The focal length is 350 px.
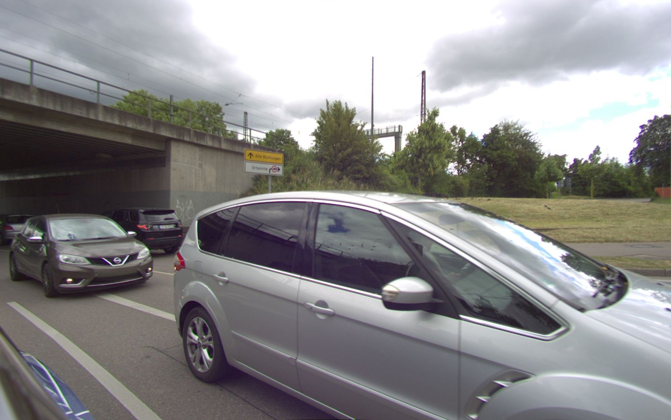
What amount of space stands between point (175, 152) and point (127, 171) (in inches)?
156

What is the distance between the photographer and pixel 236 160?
72.8ft

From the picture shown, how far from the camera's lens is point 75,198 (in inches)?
907

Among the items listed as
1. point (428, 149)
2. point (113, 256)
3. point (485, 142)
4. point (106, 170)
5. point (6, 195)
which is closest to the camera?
point (113, 256)

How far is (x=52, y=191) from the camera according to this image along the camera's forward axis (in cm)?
2443

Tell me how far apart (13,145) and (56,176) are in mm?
7739

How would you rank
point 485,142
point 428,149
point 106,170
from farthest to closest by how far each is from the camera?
point 485,142
point 106,170
point 428,149

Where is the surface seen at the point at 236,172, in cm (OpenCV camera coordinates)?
(-600, -223, 2227)

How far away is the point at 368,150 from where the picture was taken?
24876 millimetres

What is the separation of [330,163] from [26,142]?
54.5 feet

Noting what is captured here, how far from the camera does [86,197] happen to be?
22.3m

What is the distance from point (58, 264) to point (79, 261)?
33cm

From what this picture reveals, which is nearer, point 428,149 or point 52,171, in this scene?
point 428,149

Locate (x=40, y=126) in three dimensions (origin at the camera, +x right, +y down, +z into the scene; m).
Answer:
(-11.47, -3.17, 13.78)

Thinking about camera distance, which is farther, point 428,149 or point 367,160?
point 367,160

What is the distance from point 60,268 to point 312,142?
20.5 metres

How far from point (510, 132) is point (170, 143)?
181 ft

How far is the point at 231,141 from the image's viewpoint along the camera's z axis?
21.6m

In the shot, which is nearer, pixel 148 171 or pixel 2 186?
pixel 148 171

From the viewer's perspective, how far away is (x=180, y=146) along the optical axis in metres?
18.8

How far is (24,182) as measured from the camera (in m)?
26.6

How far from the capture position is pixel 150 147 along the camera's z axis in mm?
17830

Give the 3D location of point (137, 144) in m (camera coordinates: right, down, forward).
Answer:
(-9.56, -3.10, 17.26)
